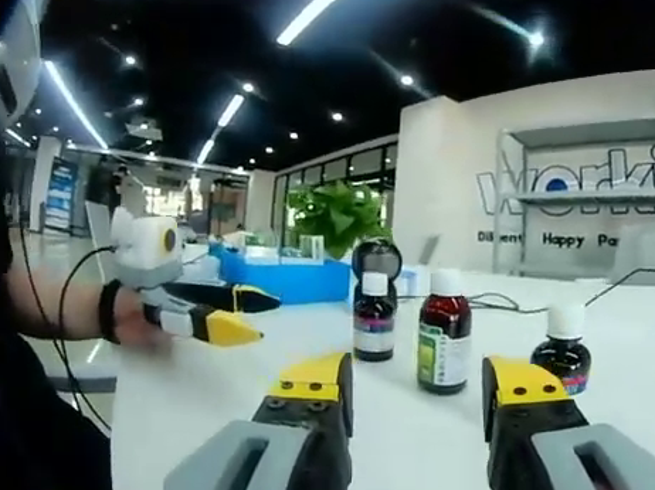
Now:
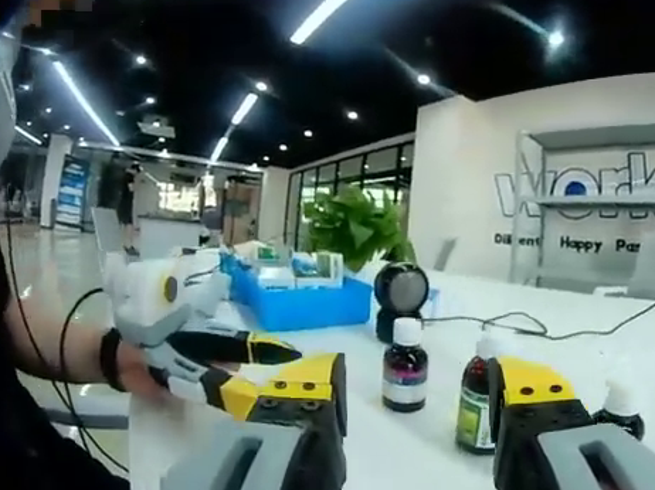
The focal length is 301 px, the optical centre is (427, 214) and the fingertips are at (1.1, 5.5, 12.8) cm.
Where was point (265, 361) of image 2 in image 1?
[249, 310]
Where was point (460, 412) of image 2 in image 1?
[418, 349]
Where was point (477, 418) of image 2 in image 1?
[432, 352]
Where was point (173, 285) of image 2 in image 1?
[172, 238]
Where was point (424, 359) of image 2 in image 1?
[391, 310]
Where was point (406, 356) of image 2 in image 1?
[373, 305]
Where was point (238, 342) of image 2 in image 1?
[225, 290]
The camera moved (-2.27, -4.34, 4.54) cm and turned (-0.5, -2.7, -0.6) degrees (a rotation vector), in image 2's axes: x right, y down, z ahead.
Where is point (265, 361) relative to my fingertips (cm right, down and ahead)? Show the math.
In image 1: (249, 310)
Lens distortion: too large to triangulate
Depth by eye ≈ 23.3 cm
Right of the camera ≈ -15.5 cm
Down from the camera ≈ 14.1 cm
Offset = (right, down, depth) - fingertips = (-15.5, 14.1, 23.3) - (1.1, 5.5, 12.8) = (-16.6, 8.6, 10.5) cm
Would the fingertips close on that exact spot? no
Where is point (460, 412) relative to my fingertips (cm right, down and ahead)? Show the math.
In image 1: (418, 349)
Lens distortion: too large to triangulate
Depth by eye ≈ 21.1 cm
Right of the camera ≈ 2.7 cm
Down from the camera ≈ 16.6 cm
Offset = (right, down, depth) - fingertips = (2.7, 16.6, 21.1) - (1.1, 5.5, 12.8) = (1.6, 11.1, 8.3) cm
Would the fingertips close on that exact spot? no
